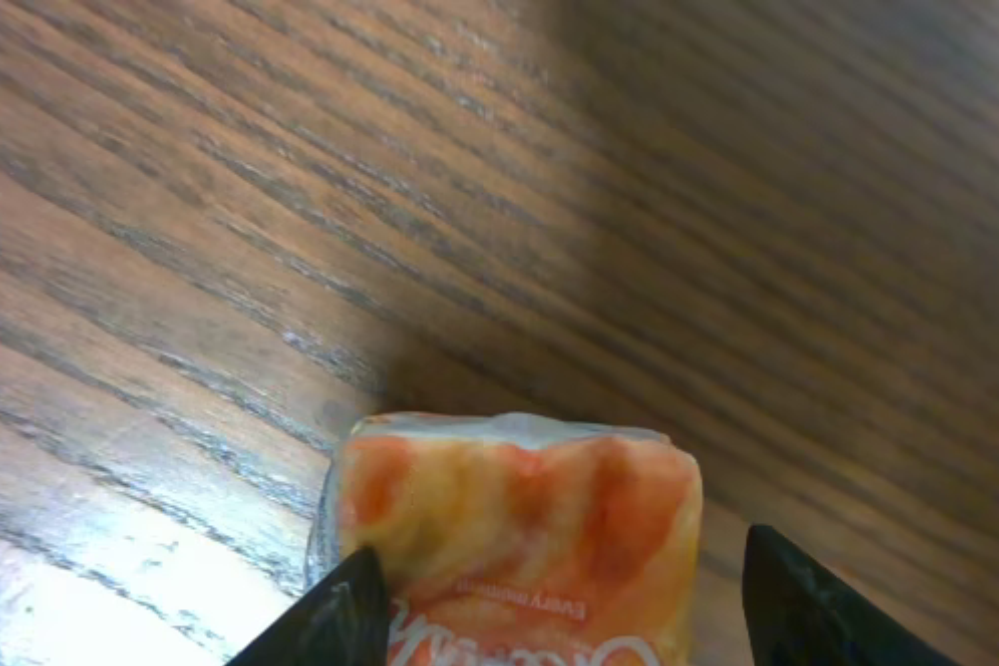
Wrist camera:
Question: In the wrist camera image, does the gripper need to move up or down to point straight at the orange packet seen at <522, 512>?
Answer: Up.

